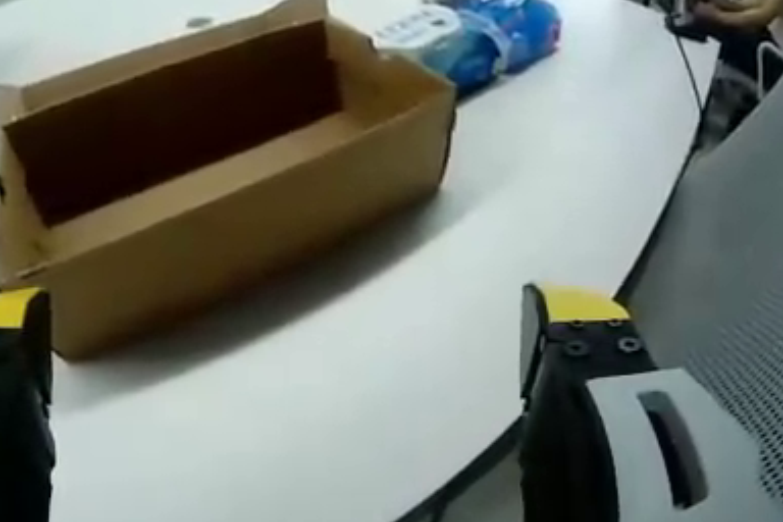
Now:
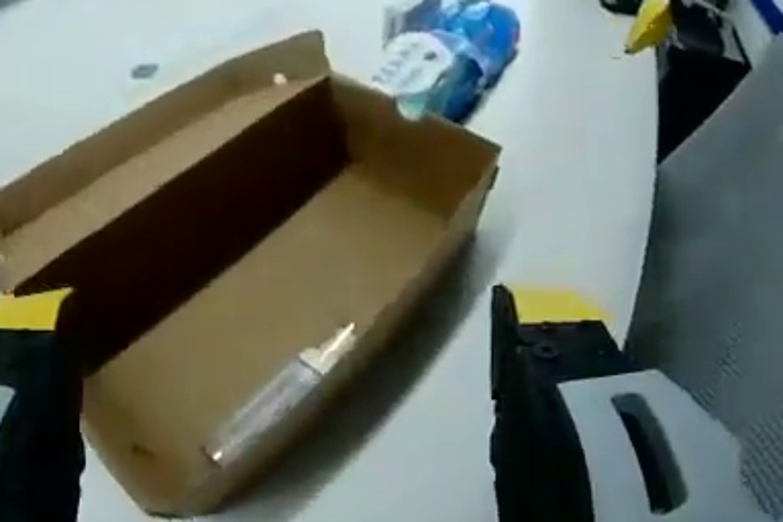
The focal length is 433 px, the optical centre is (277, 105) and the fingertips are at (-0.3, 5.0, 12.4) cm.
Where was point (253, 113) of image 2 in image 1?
[246, 37]
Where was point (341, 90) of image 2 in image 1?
[333, 32]
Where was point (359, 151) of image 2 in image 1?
[348, 96]
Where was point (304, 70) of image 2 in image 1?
[306, 13]
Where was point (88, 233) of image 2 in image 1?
[72, 98]
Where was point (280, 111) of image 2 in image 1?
[269, 38]
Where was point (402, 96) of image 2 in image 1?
[397, 50]
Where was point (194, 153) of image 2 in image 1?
[183, 57]
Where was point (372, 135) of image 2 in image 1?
[358, 78]
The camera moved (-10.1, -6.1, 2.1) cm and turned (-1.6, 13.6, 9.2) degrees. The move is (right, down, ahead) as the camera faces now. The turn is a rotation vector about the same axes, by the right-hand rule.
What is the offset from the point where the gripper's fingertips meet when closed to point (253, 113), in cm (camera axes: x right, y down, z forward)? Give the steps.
Same point in image 1: (246, 37)
Lens distortion: small
With the camera's turn undone = (246, 37) rotated by (1.6, -13.6, -9.2) degrees = (127, 36)
Shift in x = 127 - 253 = -126 px
Pixels from centre = 127 - 277 = -150 px
Depth = (focal length * move right - pixels from centre * move ahead) / shift = (433 * (-10.1) - (-150) * 2.1) / (-126) = (-4373.3 - (-315)) / (-126) = -4058.3 / (-126) = 32.2 cm
Right of the camera = (x - centre x) * depth / focal length = (253 - 277) * 32.2 / 433 = -1.8 cm
Down from the camera = (y - centre y) * depth / focal length = (113 - 105) * 32.2 / 433 = 0.6 cm
From the fingertips = (right, down, depth) - fingertips = (-1.8, 0.6, 32.2) - (-0.3, 5.0, 12.4) = (-1.5, -4.4, 19.8) cm
Is that point where the fingertips would close? no
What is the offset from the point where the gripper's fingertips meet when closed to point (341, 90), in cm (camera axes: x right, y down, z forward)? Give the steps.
Same point in image 1: (333, 32)
Lens distortion: small
With the camera's turn undone = (333, 32) rotated by (1.6, -13.6, -9.2) degrees = (217, 20)
Shift in x = 217 - 341 = -124 px
Pixels from centre = 217 - 277 = -60 px
Depth = (focal length * move right - pixels from centre * move ahead) / shift = (433 * (-10.1) - (-60) * 2.1) / (-124) = (-4373.3 - (-126)) / (-124) = -4247.3 / (-124) = 34.3 cm
Right of the camera = (x - centre x) * depth / focal length = (341 - 277) * 34.3 / 433 = 5.1 cm
Down from the camera = (y - centre y) * depth / focal length = (90 - 105) * 34.3 / 433 = -1.2 cm
From the fingertips = (right, down, depth) - fingertips = (5.1, -1.2, 34.3) - (-0.3, 5.0, 12.4) = (5.4, -6.2, 21.9) cm
Is that point where the fingertips would close? no
